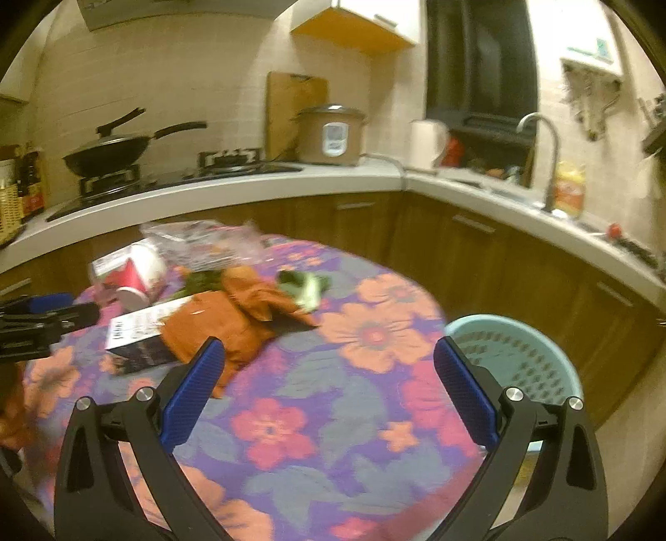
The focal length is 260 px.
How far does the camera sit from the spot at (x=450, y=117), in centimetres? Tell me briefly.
I'd say 116.8 cm.
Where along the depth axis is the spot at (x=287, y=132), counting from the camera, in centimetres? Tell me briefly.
Roughly 101.9 cm.
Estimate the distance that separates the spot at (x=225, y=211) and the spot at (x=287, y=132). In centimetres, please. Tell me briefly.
Roughly 69.1 cm in a straight line.
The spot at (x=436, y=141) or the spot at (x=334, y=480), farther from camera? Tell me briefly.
The spot at (x=436, y=141) is deeper.
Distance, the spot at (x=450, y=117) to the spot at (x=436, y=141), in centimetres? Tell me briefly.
Straight line: 50.3 cm.
